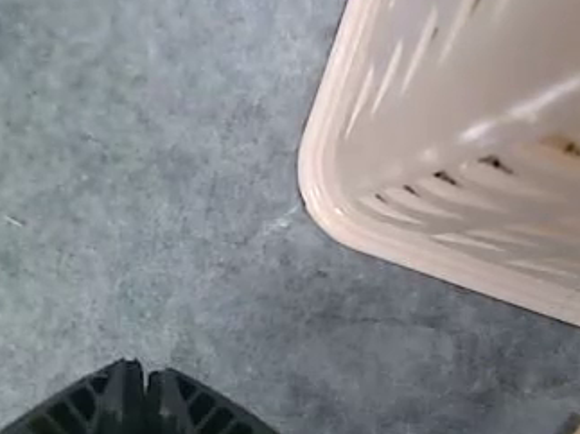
Query: Based on this photo, what's the distance between pixel <88, 320> and pixel <437, 268>? (in mm) Roughly is fine.
Result: Roughly 79 mm in a straight line.
Query: Based on this photo, what's the distance between pixel <119, 190> and pixel <18, 78>? (in mm) Roughly is fine.
Result: Roughly 33 mm in a straight line.
Query: Based on this photo, what's the distance between pixel <146, 165> and pixel <130, 63>? (in mm) Roughly is fine.
Result: Roughly 23 mm in a straight line.
Query: Tell me how far into the scene pixel <18, 78> sits, measured from the camera. (in mm) Roughly is fine.
Result: About 176 mm from the camera.
